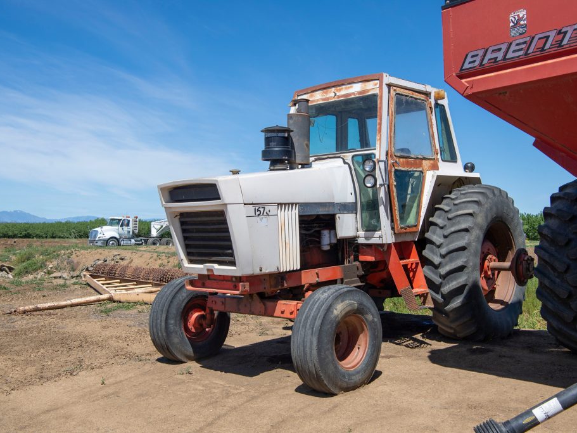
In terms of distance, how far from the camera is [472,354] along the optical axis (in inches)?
229

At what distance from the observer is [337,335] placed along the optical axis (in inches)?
197

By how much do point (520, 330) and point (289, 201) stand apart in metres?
4.08

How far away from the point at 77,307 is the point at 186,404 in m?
5.65

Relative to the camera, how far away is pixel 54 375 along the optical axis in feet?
18.1

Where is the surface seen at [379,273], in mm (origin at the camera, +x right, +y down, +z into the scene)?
(1037, 653, 6281)

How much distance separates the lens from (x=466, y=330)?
5970mm

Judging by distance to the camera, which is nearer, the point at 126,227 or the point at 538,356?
the point at 538,356

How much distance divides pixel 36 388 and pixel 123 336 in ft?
6.33

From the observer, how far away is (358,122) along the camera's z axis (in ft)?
20.6

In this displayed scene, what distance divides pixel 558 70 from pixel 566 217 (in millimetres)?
2015

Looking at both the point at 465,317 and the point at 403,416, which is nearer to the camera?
the point at 403,416

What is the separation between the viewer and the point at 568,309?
502 cm

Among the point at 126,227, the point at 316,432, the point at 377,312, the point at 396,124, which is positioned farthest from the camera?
the point at 126,227

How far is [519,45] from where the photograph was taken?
3608 mm

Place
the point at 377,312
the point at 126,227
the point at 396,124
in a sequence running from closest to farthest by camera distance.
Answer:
1. the point at 377,312
2. the point at 396,124
3. the point at 126,227

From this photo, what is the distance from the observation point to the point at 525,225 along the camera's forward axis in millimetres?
34919

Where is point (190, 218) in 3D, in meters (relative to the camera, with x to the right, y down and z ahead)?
(-0.92, 0.02, 5.21)

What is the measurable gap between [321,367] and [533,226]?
33.3m

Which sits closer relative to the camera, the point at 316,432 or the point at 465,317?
the point at 316,432

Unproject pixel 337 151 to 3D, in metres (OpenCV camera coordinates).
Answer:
(0.57, -0.74, 6.31)

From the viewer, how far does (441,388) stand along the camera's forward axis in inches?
183

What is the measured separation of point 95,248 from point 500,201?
17058 millimetres
